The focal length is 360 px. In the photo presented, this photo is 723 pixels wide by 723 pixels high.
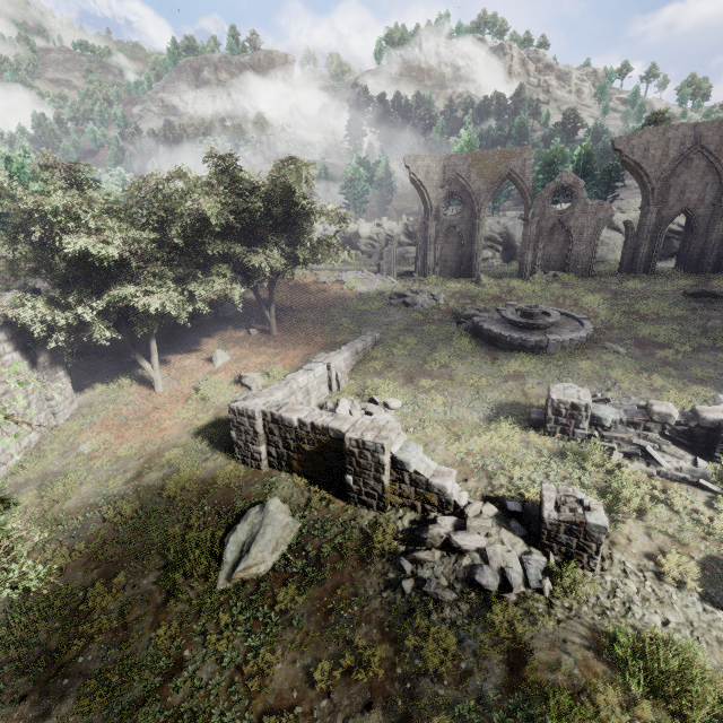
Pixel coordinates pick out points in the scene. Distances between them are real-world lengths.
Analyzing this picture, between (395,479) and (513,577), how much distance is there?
375 cm

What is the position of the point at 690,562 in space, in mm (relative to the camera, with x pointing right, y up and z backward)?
(7999, -4871, -8781)

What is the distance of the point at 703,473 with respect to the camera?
10.8 meters

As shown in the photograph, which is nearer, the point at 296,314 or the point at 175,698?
the point at 175,698

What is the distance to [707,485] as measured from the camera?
413 inches

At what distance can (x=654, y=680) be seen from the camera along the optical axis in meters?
6.18

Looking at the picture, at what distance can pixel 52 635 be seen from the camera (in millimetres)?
8438

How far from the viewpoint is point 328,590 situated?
9.04 metres

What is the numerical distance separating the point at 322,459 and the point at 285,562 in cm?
305

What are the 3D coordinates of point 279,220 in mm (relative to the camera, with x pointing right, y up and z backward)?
(-4191, 7198, -18500)

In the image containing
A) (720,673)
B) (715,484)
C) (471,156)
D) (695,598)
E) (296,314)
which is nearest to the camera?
(720,673)

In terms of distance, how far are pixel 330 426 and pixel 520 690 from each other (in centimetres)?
713

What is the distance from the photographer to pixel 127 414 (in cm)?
1650

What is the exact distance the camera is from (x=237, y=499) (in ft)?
39.0

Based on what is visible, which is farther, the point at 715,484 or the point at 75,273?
the point at 75,273

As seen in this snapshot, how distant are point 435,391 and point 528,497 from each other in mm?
6360

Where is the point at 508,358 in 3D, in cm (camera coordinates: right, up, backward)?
(745, 14, -1827)

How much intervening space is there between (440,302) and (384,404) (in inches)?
505

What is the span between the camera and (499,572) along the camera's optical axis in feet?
27.7

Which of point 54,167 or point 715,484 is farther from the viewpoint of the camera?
point 54,167

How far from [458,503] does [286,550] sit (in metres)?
4.99

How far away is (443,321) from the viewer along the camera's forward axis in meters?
23.1

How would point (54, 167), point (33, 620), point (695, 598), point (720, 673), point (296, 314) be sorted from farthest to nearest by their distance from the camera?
point (296, 314) → point (54, 167) → point (33, 620) → point (695, 598) → point (720, 673)
